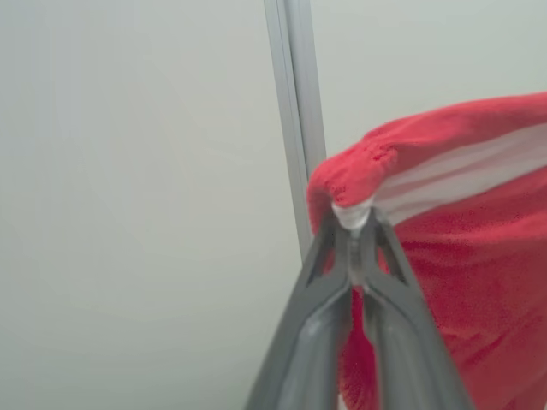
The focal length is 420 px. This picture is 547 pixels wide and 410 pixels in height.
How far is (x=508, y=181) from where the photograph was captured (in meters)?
0.12

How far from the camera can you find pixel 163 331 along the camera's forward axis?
25.65 inches

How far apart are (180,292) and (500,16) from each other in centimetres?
73.0

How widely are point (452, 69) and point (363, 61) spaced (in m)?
0.18

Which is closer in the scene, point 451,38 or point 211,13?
point 211,13

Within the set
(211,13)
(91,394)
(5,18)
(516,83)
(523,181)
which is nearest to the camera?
(523,181)

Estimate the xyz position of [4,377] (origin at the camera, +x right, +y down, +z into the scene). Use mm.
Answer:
(-331, 216, 600)

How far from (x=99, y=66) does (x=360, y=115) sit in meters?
0.37

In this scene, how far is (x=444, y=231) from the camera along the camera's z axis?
124mm

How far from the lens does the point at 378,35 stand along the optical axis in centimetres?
64.9

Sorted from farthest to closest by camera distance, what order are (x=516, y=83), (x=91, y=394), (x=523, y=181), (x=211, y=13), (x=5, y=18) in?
1. (x=516, y=83)
2. (x=91, y=394)
3. (x=211, y=13)
4. (x=5, y=18)
5. (x=523, y=181)

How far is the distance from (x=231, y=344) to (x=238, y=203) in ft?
0.74

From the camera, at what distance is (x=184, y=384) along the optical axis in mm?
680

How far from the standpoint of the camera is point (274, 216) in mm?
665

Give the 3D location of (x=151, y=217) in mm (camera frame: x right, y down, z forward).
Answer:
(-158, 16, 610)

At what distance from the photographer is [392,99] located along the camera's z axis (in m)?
0.68

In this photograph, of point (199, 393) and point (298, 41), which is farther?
point (199, 393)

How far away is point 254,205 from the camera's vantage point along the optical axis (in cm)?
65.0

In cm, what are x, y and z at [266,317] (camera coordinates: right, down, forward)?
(-0.8, 18.1, 69.8)

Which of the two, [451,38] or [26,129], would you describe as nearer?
[26,129]

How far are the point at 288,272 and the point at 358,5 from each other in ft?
1.43

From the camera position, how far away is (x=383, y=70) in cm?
66.7

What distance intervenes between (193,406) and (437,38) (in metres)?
0.72
